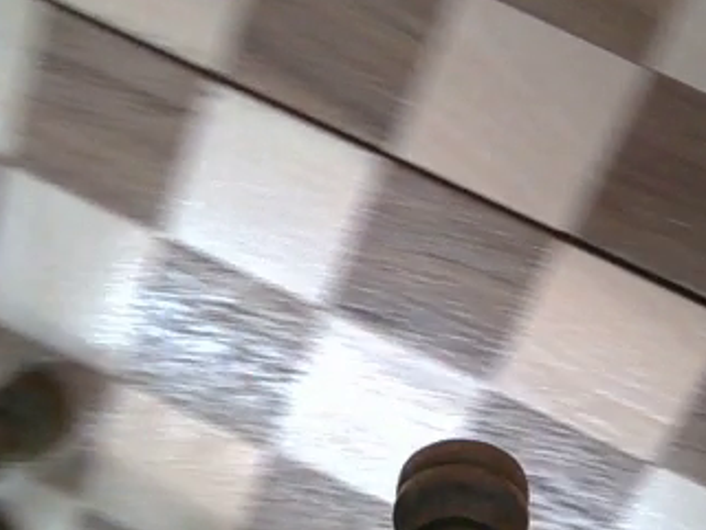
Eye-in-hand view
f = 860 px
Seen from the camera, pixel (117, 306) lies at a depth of 158 mm.
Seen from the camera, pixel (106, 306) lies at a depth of 159 mm.
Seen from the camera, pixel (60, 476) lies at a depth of 172 mm.
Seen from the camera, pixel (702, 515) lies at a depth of 139 mm.
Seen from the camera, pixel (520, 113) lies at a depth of 131 mm.
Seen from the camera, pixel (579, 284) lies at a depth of 135 mm.
